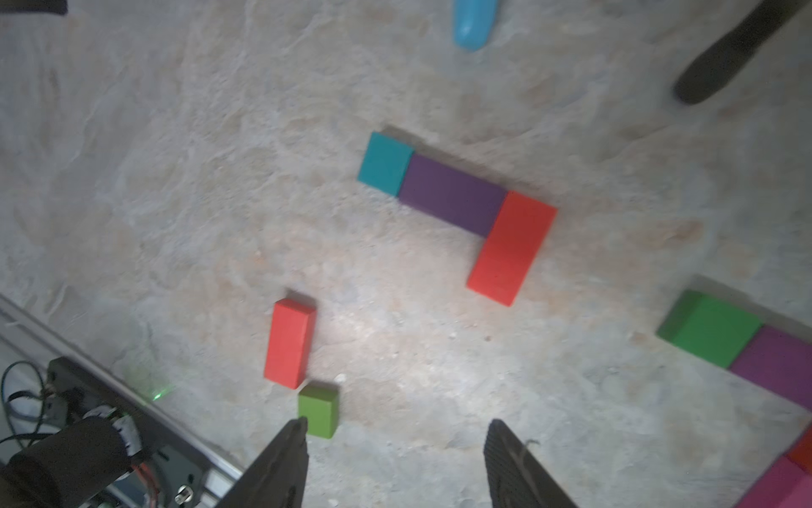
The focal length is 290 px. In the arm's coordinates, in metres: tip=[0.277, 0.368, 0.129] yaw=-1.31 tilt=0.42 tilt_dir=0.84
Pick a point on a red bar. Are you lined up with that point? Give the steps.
Red bar: at (511, 248)
Going straight down, the gripper lands at: (434, 323)
Gap right in the image ≈ 0.047 m
Gap up in the image ≈ 0.052 m
Image right, in the arm's axes = (cos(yaw), sin(yaw)) = (cos(-1.31), sin(-1.31)) = (0.258, -0.966)
Image up, in the arm's axes = (-sin(yaw), cos(yaw)) = (0.966, 0.258)
Move = gap right × image right + gap up × image up = 0.047 × (0.258, -0.966) + 0.052 × (0.966, 0.258) = (0.062, -0.032) m
New position = tip + move = (0.277, 0.368) + (0.062, -0.032) = (0.339, 0.336) m
Distance to move = √(0.062² + (-0.032)²) = 0.070 m
Lined up (within 0.02 m)? 0.070 ≥ 0.02, so no
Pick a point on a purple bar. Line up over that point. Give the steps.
Purple bar: at (453, 194)
Going straight down, the gripper lands at: (434, 323)
Gap right in the image ≈ 0.011 m
Gap up in the image ≈ 0.082 m
Image right, in the arm's axes = (cos(yaw), sin(yaw)) = (cos(-1.31), sin(-1.31)) = (0.258, -0.966)
Image up, in the arm's axes = (-sin(yaw), cos(yaw)) = (0.966, 0.258)
Move = gap right × image right + gap up × image up = 0.011 × (0.258, -0.966) + 0.082 × (0.966, 0.258) = (0.082, 0.011) m
New position = tip + move = (0.277, 0.368) + (0.082, 0.011) = (0.359, 0.379) m
Distance to move = √(0.082² + 0.011²) = 0.083 m
Lined up already (within 0.02 m)? 0.083 ≥ 0.02, so no
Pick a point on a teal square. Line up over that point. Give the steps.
Teal square: at (385, 164)
Going straight down, the gripper lands at: (434, 323)
Gap right in the image ≈ -0.031 m
Gap up in the image ≈ 0.100 m
Image right, in the arm's axes = (cos(yaw), sin(yaw)) = (cos(-1.31), sin(-1.31)) = (0.258, -0.966)
Image up, in the arm's axes = (-sin(yaw), cos(yaw)) = (0.966, 0.258)
Move = gap right × image right + gap up × image up = -0.031 × (0.258, -0.966) + 0.100 × (0.966, 0.258) = (0.089, 0.056) m
New position = tip + move = (0.277, 0.368) + (0.089, 0.056) = (0.366, 0.424) m
Distance to move = √(0.089² + 0.056²) = 0.105 m
Lined up already (within 0.02 m)? 0.105 ≥ 0.02, so no
